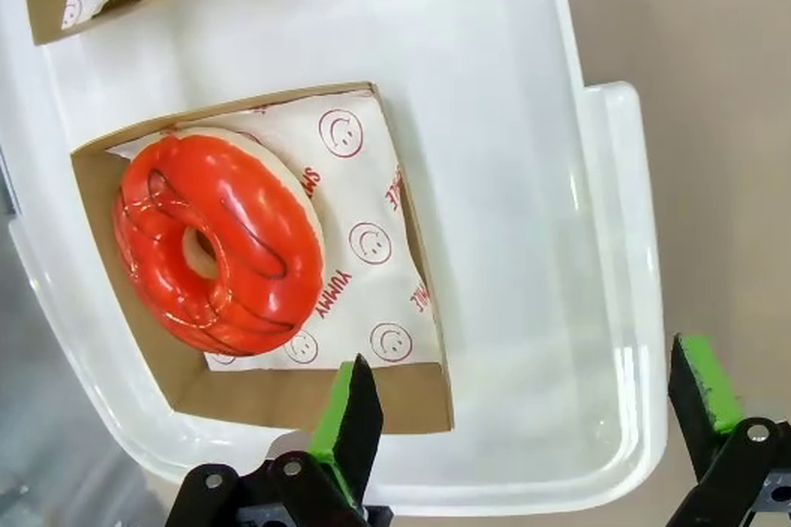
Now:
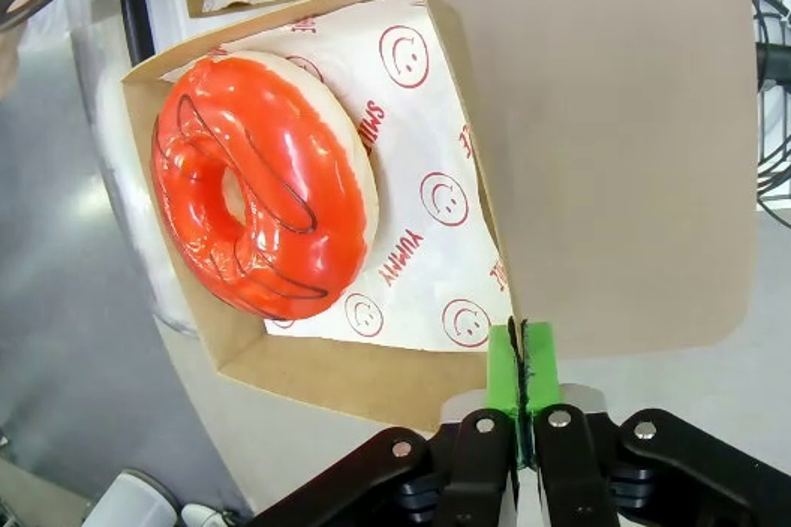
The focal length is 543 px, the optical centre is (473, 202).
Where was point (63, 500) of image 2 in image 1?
out of view
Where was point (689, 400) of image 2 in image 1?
hidden
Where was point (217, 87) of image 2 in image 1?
moved
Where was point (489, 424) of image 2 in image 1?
on the gripper
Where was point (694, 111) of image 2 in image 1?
out of view
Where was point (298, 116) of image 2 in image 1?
moved
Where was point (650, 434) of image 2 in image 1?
on the gripper
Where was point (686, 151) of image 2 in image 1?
out of view
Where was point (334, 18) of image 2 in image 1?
moved
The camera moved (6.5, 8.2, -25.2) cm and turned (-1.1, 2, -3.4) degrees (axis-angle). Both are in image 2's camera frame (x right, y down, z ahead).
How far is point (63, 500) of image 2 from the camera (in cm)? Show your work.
Match in image 1: out of view, so can't triangulate
Estimated depth ≈ 263.3 cm
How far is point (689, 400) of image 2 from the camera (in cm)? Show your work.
Match in image 1: hidden, so can't triangulate
Estimated depth ≈ 148.9 cm
